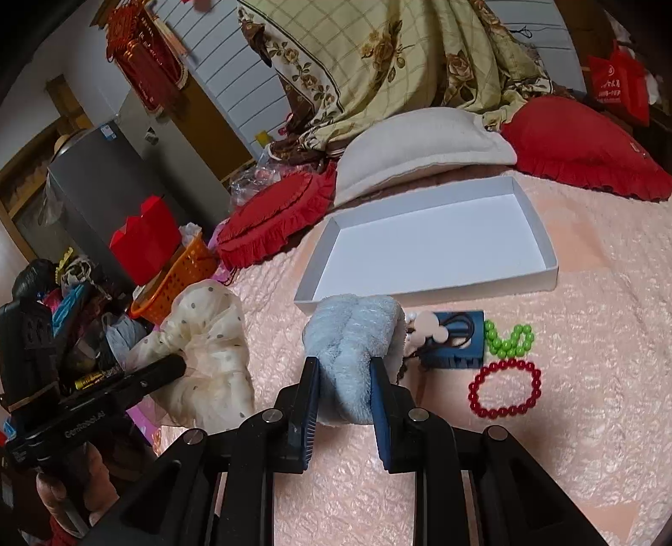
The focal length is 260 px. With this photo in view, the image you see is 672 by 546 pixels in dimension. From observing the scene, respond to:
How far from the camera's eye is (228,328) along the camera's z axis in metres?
0.171

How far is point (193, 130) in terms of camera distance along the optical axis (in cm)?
123.5

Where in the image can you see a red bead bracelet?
(506, 388)

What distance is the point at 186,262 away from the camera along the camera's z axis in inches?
25.58

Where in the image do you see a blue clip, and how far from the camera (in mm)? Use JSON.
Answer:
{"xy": [457, 341], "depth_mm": 218}

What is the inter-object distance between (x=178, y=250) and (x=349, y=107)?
0.807 m

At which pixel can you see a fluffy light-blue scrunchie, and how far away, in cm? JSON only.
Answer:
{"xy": [351, 333], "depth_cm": 13.0}

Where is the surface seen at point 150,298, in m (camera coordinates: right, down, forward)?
(-0.491, 0.054, 0.563)

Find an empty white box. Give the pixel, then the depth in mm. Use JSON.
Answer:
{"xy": [429, 248], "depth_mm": 346}

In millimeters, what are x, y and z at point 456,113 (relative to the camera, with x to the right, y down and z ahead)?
(265, -366, 464)

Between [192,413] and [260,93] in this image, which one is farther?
[260,93]

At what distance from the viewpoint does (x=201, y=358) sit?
0.535 feet

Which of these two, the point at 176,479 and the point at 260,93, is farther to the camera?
the point at 260,93

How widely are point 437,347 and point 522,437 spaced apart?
0.382 ft

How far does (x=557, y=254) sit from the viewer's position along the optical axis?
8.96 inches

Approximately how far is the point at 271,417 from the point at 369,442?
180 millimetres

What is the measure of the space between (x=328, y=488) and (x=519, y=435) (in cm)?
17.9

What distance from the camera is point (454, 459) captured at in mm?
49

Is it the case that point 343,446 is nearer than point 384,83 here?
Yes

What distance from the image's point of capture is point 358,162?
0.511 m

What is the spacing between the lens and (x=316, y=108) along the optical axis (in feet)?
3.189
